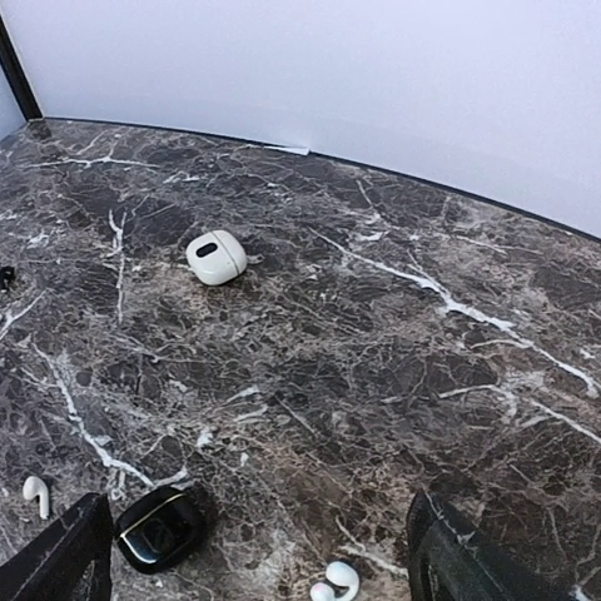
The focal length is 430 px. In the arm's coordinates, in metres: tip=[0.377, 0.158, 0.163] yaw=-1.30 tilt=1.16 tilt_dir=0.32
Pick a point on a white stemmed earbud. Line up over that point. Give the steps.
White stemmed earbud: at (35, 488)
Going straight down, the gripper lands at: (294, 572)
Offset right in the picture ≈ -0.173 m
Offset up in the picture ≈ 0.045 m
Picture right, in the arm's axes = (cos(yaw), sin(yaw)) = (cos(-1.30), sin(-1.30)) = (0.267, -0.964)
Picture up, in the arm's axes = (-sin(yaw), cos(yaw)) = (0.964, 0.267)
Move = offset right * picture right + offset up * picture up = -0.173 * (0.267, -0.964) + 0.045 * (0.964, 0.267) = (-0.003, 0.179) m
Target = tip + move = (0.377, 0.158) + (-0.003, 0.179) = (0.374, 0.337) m
Distance to move = sqrt((-0.003)^2 + 0.179^2) = 0.179 m
Lined up already (within 0.02 m)? 0.179 >= 0.02, so no
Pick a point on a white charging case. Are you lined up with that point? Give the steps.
White charging case: at (215, 256)
Going straight down, the gripper lands at: (294, 572)
Offset right in the picture ≈ -0.051 m
Offset up in the picture ≈ 0.233 m
Picture right, in the arm's axes = (cos(yaw), sin(yaw)) = (cos(-1.30), sin(-1.30)) = (0.267, -0.964)
Picture up, in the arm's axes = (-sin(yaw), cos(yaw)) = (0.964, 0.267)
Move = offset right * picture right + offset up * picture up = -0.051 * (0.267, -0.964) + 0.233 * (0.964, 0.267) = (0.211, 0.111) m
Target = tip + move = (0.377, 0.158) + (0.211, 0.111) = (0.588, 0.269) m
Distance to move = sqrt(0.211^2 + 0.111^2) = 0.238 m
Lined up (within 0.02 m)? 0.238 >= 0.02, so no
